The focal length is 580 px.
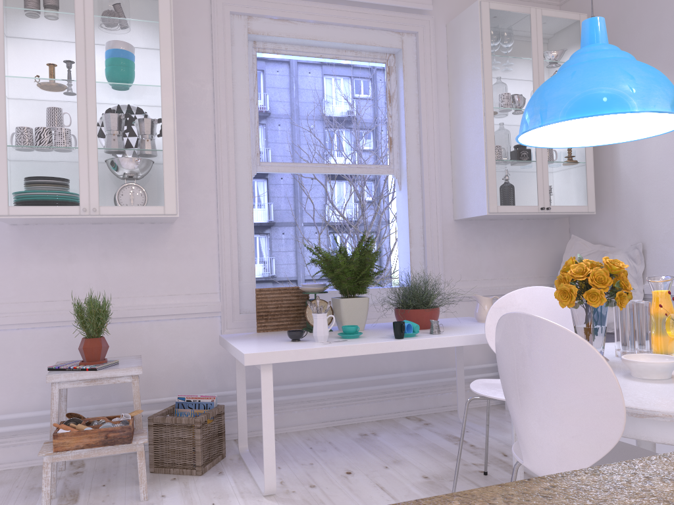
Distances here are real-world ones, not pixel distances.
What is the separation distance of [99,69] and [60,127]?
1.12ft

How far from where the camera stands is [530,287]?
8.45 ft

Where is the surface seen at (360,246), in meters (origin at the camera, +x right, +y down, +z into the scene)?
(0.12, -0.03, 3.01)

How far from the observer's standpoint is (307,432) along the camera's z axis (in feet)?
11.1

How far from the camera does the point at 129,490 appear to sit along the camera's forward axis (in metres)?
2.59

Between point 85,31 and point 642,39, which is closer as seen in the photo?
point 85,31

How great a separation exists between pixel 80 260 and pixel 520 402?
2506 millimetres

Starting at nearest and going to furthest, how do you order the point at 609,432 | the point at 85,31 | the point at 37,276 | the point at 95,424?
the point at 609,432
the point at 95,424
the point at 85,31
the point at 37,276

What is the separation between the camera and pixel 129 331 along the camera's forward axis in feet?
10.5

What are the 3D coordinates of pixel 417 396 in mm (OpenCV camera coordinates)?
(517, 922, 3743)

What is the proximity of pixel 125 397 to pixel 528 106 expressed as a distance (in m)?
2.51

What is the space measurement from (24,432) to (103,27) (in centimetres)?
209

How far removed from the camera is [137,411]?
8.50ft

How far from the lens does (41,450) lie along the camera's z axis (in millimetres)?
2378

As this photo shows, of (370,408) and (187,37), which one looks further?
(370,408)

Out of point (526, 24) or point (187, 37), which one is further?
point (526, 24)

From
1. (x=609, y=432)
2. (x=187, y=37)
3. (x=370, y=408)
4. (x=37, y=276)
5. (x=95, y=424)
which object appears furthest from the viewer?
(x=370, y=408)

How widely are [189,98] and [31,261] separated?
1.23 m

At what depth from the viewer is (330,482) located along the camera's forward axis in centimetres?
260

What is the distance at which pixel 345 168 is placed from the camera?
3778 millimetres

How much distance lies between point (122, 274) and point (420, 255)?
1841 mm

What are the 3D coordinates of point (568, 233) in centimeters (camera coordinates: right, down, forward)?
(166, -14, 419)

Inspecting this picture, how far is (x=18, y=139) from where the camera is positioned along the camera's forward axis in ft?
8.81
